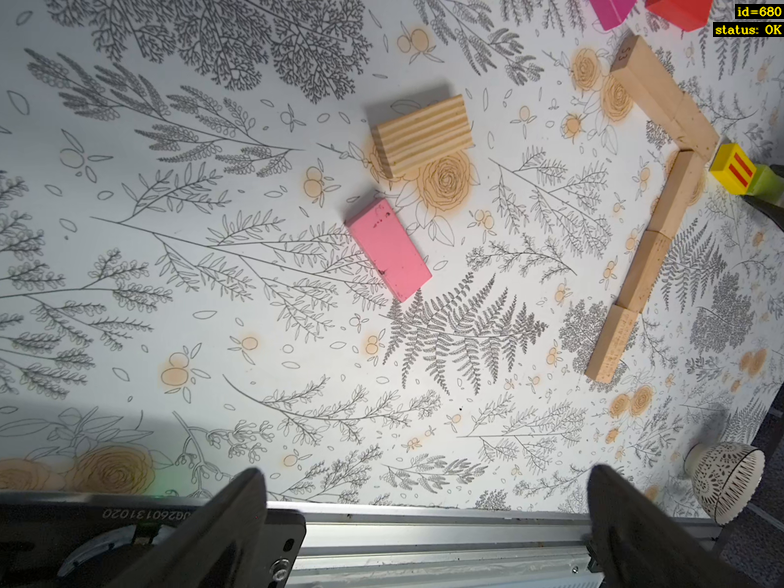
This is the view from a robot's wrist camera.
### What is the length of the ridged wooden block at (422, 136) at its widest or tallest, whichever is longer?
2.5 inches.

